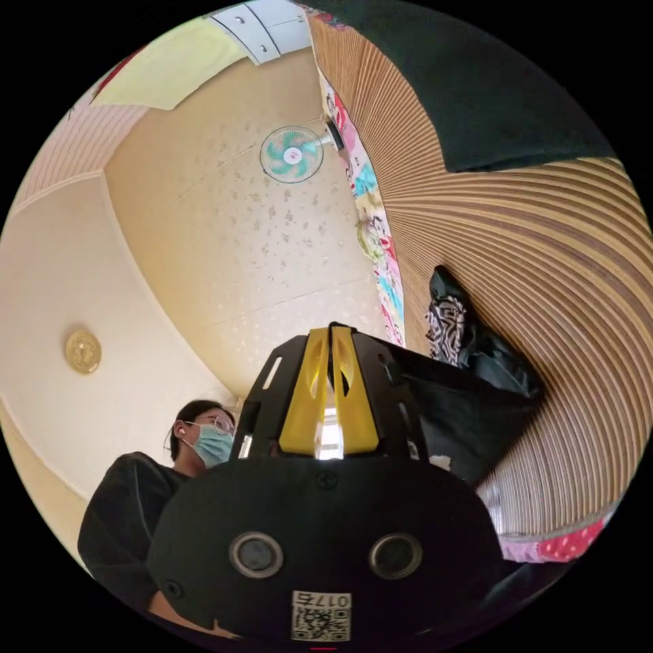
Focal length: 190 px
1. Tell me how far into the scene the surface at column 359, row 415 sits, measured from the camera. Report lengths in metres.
About 0.07 m from the camera.
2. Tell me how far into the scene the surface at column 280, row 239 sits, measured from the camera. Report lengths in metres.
About 1.54 m from the camera.
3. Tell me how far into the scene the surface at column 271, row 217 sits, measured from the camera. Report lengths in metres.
About 1.42 m from the camera.
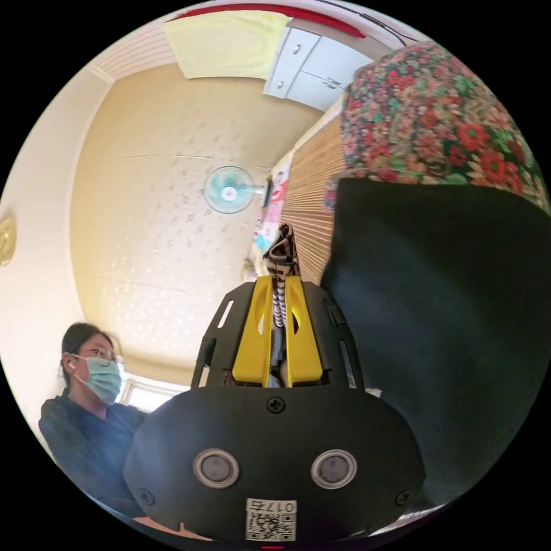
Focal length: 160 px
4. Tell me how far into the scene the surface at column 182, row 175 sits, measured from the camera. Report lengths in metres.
About 1.24 m from the camera.
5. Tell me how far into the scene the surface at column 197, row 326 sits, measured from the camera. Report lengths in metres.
About 1.92 m from the camera.
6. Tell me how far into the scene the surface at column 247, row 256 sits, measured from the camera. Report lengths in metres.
About 1.70 m from the camera.
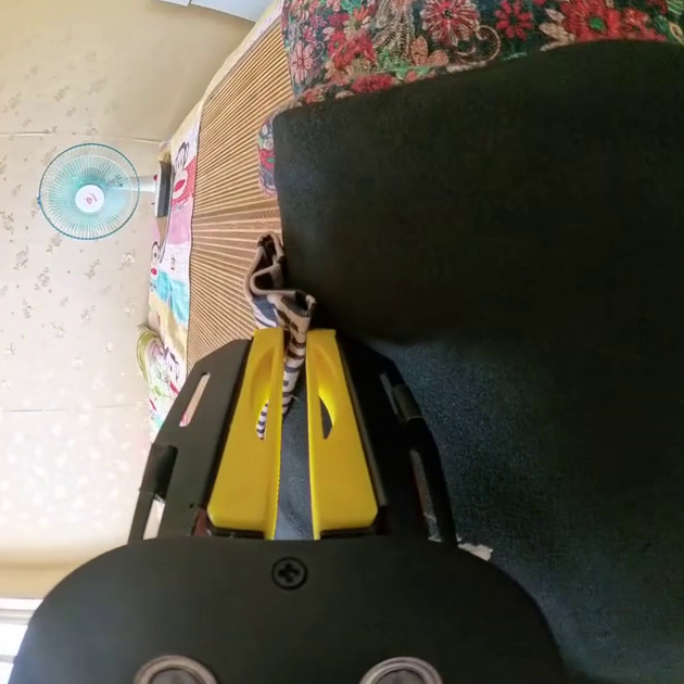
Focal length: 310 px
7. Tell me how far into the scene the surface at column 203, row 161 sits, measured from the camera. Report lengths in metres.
About 0.59 m from the camera.
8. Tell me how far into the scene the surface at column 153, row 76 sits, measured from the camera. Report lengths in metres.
About 0.99 m from the camera.
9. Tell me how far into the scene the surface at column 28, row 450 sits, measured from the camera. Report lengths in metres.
About 1.07 m from the camera.
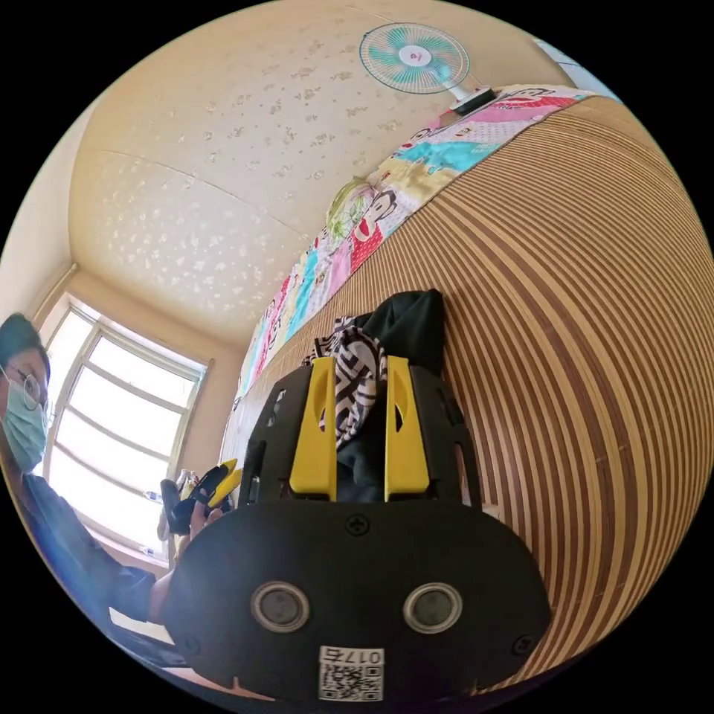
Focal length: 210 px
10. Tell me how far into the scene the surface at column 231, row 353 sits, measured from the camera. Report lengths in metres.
About 1.94 m from the camera.
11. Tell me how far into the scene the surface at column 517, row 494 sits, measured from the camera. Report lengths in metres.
About 0.09 m from the camera.
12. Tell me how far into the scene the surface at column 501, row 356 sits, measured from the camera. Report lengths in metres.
About 0.14 m from the camera.
